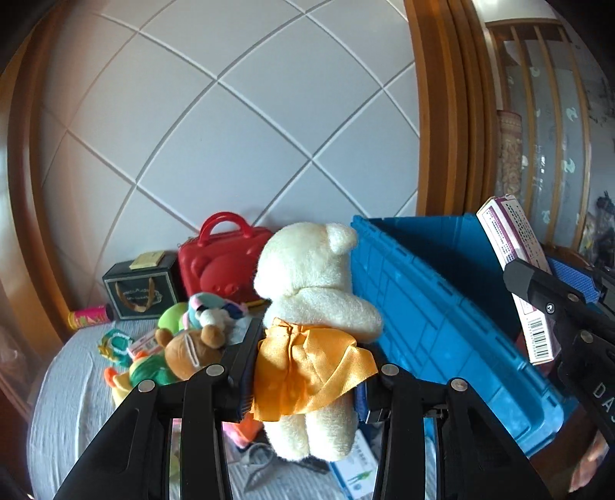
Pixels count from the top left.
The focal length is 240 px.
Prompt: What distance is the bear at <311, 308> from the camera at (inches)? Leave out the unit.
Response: 3.7

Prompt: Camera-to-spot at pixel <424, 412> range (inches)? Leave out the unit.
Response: 2.5

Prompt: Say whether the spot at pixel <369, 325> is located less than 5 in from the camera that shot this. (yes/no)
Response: Yes

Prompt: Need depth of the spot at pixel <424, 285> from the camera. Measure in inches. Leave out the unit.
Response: 11.7

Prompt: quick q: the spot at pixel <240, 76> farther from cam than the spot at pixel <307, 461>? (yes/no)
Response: Yes

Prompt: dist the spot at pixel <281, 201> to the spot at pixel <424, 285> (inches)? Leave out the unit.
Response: 23.2

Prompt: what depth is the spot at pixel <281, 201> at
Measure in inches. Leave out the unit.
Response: 30.7

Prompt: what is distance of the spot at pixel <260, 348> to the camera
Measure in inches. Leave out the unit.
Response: 3.6

